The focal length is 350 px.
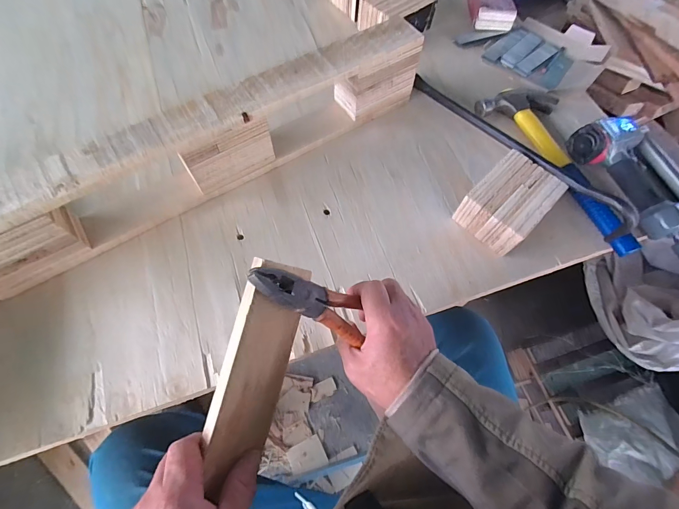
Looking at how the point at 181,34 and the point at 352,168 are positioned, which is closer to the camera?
the point at 352,168

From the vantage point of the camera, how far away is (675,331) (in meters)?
0.778

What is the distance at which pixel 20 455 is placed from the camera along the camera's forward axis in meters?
0.382

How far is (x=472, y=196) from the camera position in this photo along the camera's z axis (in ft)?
1.548

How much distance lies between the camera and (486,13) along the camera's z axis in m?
0.675

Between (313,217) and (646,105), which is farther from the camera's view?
(646,105)

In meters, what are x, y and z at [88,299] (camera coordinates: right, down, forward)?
(-0.327, 0.059, 0.459)

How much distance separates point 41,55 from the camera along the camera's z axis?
2.116ft

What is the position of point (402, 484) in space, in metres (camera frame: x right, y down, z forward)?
(0.069, 0.249, 0.382)

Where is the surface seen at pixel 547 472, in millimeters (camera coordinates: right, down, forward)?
(162, 171, 275)

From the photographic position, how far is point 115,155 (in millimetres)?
407

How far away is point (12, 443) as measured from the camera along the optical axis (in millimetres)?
385

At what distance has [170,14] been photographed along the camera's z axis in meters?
0.714

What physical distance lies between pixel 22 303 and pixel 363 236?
454 mm

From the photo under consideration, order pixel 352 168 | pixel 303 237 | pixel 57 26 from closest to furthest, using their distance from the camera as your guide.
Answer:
pixel 303 237 → pixel 352 168 → pixel 57 26

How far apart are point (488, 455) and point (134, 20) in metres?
0.927

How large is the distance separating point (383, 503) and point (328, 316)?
0.692ft

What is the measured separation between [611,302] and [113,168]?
1161mm

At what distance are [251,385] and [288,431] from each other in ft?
2.440

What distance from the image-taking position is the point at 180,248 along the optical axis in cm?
48.8

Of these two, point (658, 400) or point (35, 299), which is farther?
point (658, 400)

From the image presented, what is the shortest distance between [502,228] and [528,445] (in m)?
0.265

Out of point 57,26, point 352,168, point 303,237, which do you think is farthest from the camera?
point 57,26
